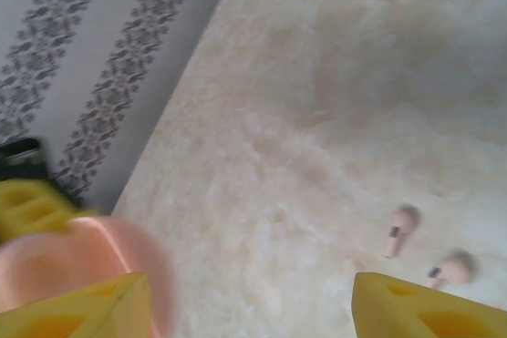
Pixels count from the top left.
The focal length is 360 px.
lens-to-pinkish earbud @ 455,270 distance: 21 centimetres
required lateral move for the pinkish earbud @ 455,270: Right
